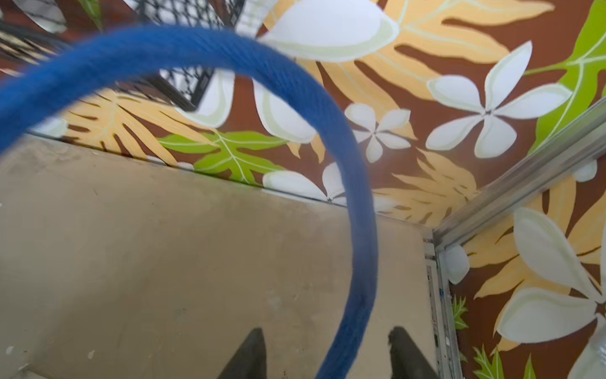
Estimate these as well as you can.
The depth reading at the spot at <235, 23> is 26.7 cm.
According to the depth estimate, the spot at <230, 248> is 40.0 cm from the camera.
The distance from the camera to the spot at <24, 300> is 33.0 cm.
